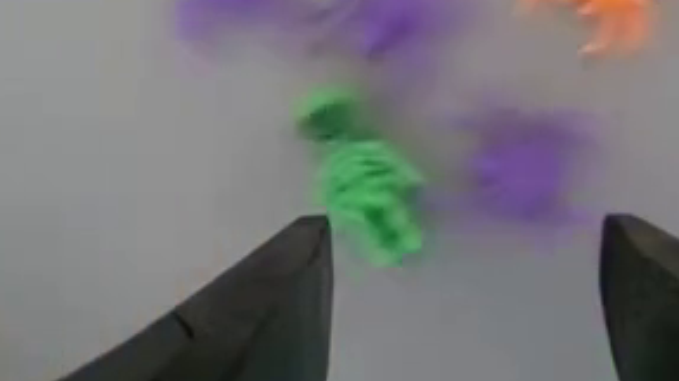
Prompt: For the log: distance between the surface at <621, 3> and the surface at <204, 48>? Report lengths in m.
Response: 0.088

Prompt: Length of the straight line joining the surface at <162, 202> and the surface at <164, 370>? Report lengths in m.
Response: 0.109

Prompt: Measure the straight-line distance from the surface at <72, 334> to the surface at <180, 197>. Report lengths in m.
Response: 0.039

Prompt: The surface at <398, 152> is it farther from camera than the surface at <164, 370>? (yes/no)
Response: Yes.

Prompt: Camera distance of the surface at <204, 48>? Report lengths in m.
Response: 0.168

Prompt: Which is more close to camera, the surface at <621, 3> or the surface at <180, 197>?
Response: surface at <621, 3>

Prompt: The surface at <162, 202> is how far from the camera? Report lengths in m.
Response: 0.171

